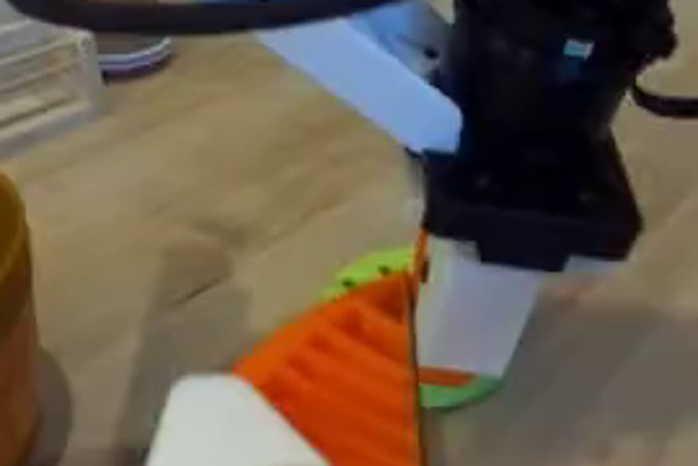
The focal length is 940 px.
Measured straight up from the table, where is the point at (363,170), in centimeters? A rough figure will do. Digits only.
0
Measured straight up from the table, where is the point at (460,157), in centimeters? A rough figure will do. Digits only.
14
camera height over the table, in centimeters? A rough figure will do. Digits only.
29
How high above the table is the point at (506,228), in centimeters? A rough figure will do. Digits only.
13
